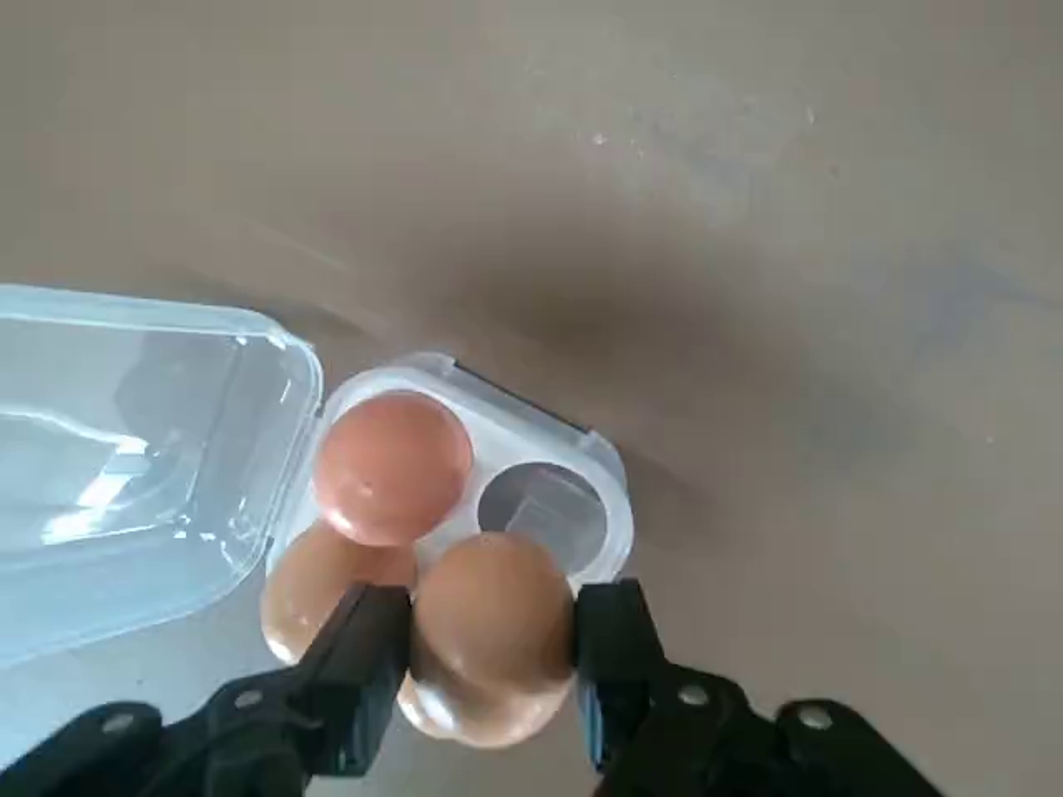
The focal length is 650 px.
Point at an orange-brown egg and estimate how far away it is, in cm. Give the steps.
Pixel: (392, 465)
Edge pixels: (338, 529), (444, 406)
Apparent size = sqrt((444 - 338)**2 + (529 - 406)**2) = 162 px
True size ~ 4.5 cm
Distance from the camera = focal length * true size / apparent size = 650 * 4.5 / 162 = 18.1 cm
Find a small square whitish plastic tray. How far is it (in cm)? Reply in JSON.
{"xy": [548, 482], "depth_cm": 22.7}
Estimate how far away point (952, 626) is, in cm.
22.6
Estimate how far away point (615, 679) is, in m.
0.103
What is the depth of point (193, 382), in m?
0.191
